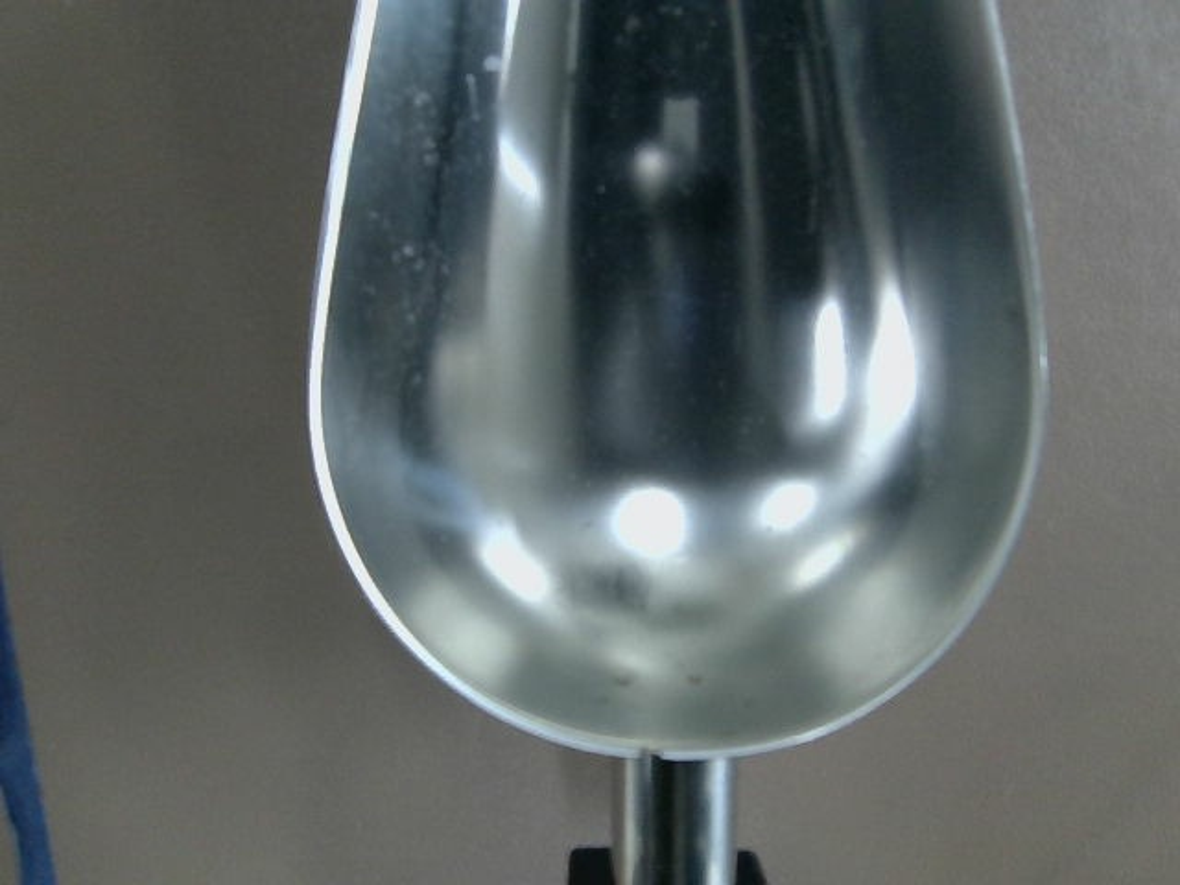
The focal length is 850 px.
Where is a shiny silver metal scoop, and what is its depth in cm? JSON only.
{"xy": [677, 351], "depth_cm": 14.3}
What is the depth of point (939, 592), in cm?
13.5
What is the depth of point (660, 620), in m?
0.135
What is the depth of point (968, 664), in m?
0.180
